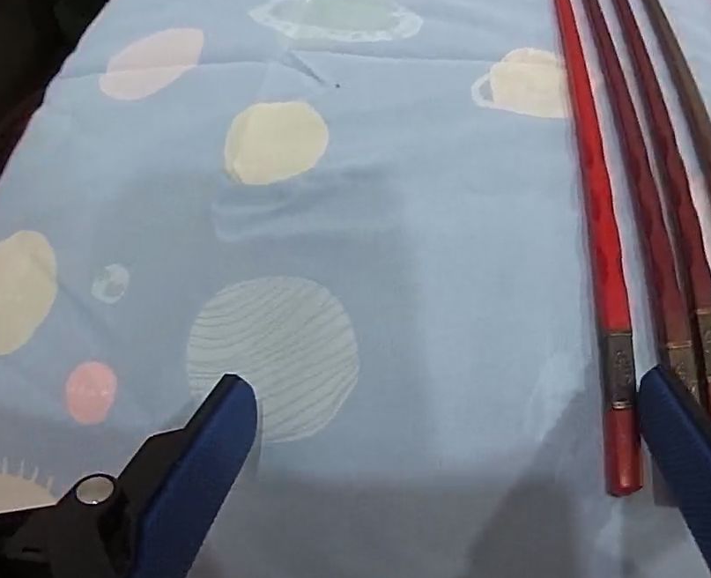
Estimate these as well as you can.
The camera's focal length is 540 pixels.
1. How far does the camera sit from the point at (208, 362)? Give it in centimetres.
14.2 cm
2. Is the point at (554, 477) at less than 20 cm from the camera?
yes
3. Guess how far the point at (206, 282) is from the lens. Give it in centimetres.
15.2 cm
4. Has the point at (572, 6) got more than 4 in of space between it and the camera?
yes
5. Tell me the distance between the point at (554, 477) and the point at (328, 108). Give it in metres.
0.130 m
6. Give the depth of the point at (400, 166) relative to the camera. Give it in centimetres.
15.7 cm
